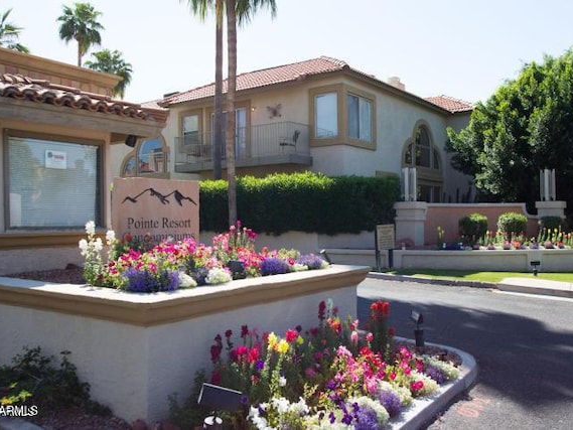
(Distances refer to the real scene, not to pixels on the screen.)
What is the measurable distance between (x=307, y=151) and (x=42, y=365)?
1775 centimetres

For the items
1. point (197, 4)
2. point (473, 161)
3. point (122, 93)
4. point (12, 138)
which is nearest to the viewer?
point (12, 138)

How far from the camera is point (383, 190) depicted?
59.6ft

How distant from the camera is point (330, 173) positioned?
69.7 ft

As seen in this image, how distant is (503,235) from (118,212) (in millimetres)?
15126

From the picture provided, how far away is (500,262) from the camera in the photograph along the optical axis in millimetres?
15889

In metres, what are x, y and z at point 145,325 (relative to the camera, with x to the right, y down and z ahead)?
(-1.09, 0.86, 4.20)

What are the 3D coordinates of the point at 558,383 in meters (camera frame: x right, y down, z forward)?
(2.94, 1.82, 5.87)

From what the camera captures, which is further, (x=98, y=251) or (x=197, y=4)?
(x=197, y=4)

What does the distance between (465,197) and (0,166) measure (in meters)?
24.0

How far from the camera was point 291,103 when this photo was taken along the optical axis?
22.5 meters

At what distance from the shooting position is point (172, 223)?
719 centimetres

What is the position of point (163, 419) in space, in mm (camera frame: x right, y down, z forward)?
(-979, 1629, 4327)

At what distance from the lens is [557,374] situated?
20.3 feet

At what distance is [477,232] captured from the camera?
61.5 feet

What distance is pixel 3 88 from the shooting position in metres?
6.39

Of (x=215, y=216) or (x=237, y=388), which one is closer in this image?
(x=237, y=388)

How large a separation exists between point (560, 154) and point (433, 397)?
1784cm

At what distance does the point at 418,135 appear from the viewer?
87.5 feet

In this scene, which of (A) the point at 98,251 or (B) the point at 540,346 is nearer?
(A) the point at 98,251

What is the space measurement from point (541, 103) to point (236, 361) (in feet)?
65.8

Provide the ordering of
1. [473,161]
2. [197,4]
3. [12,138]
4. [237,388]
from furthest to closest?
[473,161]
[197,4]
[12,138]
[237,388]

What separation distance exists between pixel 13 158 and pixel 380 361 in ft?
17.5
